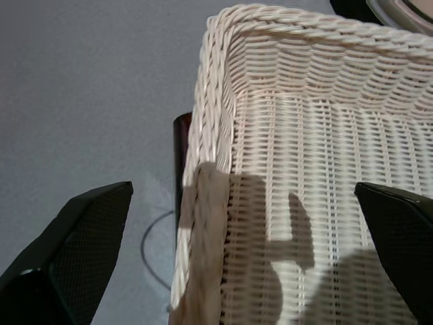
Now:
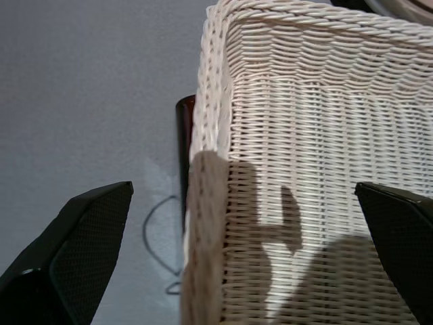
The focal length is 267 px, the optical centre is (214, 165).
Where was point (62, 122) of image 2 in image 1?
[64, 135]
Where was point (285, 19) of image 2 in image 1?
[292, 32]
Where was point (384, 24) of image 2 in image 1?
[401, 38]
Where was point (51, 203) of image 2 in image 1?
[48, 218]
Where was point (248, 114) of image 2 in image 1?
[252, 133]
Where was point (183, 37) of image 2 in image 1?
[188, 53]
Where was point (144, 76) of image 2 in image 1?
[148, 90]
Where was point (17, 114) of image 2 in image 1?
[20, 126]
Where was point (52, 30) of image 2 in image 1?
[59, 45]
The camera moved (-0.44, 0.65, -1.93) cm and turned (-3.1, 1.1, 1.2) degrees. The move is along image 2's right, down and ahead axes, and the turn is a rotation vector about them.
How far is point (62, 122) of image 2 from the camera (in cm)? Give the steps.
Same point in image 1: (64, 135)
Lens distortion: small
Corrected for the turn = (64, 135) rotated by (3.1, -1.1, -1.2) degrees = (55, 123)
Shift in x = 55 − 62 = -7 px, too small to triangulate
Depth by eye ≈ 64.3 cm
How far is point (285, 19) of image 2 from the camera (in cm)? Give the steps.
Same point in image 1: (292, 32)
Lens distortion: small
Corrected for the turn = (292, 32) rotated by (3.1, -1.1, -1.2) degrees = (286, 13)
Shift in y = 13 − 19 = -6 px, too small to triangulate
Depth by eye ≈ 19.9 cm
